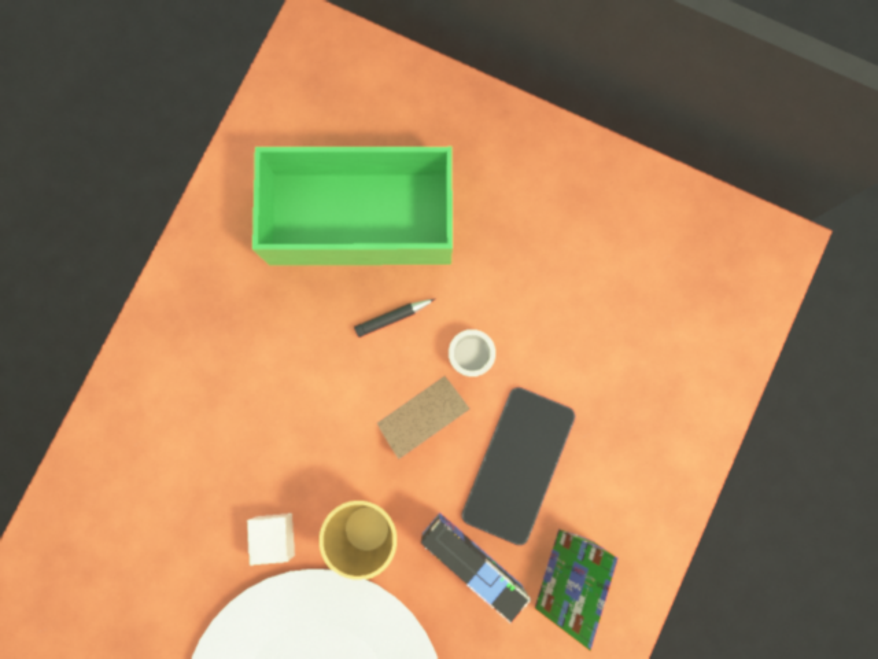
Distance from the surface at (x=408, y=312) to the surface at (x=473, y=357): 3.2 inches
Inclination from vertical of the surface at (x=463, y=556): 90°
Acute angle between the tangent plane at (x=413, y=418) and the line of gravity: 48°
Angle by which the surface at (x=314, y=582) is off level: 10°
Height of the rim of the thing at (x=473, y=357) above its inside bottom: 1.0 inches
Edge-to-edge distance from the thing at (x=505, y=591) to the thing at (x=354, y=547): 0.9 inches
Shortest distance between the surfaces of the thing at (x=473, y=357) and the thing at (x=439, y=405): 0.5 inches
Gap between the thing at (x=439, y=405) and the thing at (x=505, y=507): 1.2 inches
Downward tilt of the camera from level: 83°
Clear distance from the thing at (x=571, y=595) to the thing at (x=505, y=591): 0.7 inches
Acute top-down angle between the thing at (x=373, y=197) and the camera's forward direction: 89°
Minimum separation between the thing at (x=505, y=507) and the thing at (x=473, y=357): 1.3 inches
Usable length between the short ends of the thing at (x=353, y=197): 7.0 inches
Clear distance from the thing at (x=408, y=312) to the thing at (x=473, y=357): 1.8 inches
